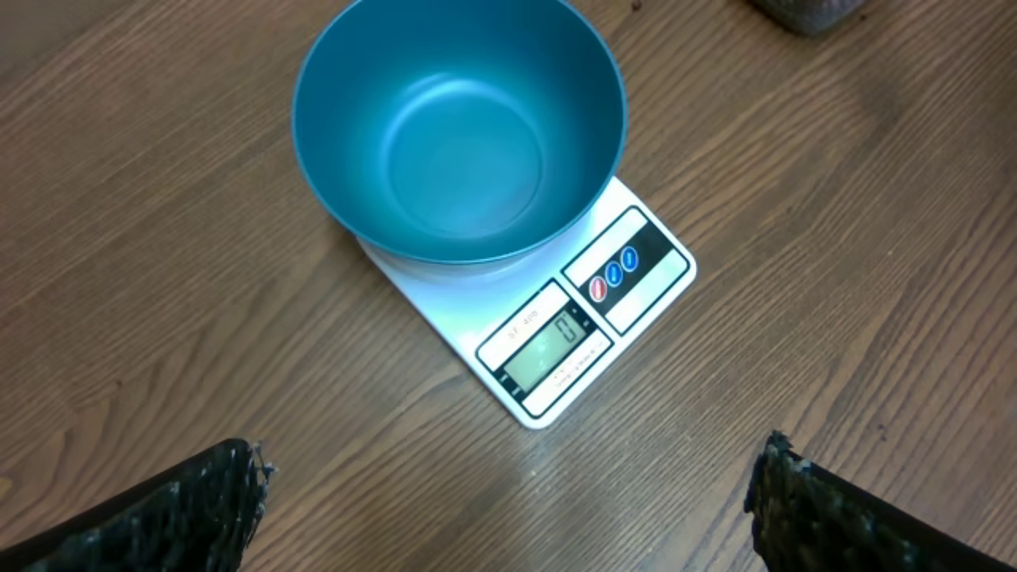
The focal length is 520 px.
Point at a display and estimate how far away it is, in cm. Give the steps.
Pixel: (542, 355)
Opposite edges: (514, 381), (574, 321)
Size in pixels = sqrt((574 - 514)^2 + (381 - 321)^2) = 85 px
Physical size ≈ 5.1 cm
Depth = focal length * physical size / size in pixels = 520 * 5.1 / 85 = 31.2 cm
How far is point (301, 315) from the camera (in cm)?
32.8
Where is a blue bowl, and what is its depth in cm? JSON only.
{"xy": [461, 118], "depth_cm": 32.2}
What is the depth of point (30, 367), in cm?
31.4
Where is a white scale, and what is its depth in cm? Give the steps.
Pixel: (537, 315)
Opposite edges: (449, 342), (621, 181)
Size in pixels = sqrt((621 - 449)^2 + (342 - 181)^2) = 236 px
Physical size ≈ 15.1 cm
Depth = focal length * physical size / size in pixels = 520 * 15.1 / 236 = 33.3 cm
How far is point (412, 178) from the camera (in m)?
0.31
